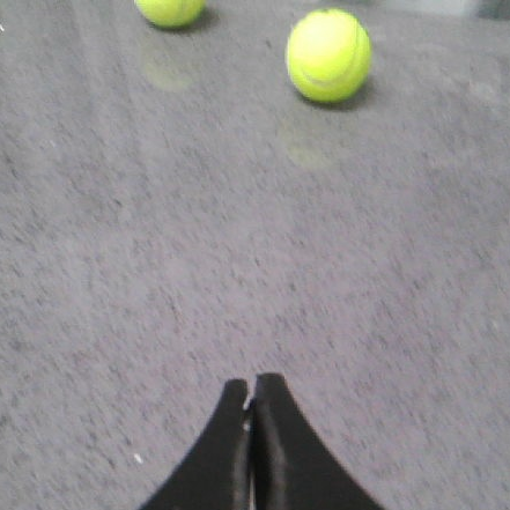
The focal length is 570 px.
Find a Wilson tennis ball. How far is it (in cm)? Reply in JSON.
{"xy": [330, 49], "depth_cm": 43.4}
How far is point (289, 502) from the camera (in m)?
0.072
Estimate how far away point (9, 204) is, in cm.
35.7
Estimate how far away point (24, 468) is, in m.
0.243
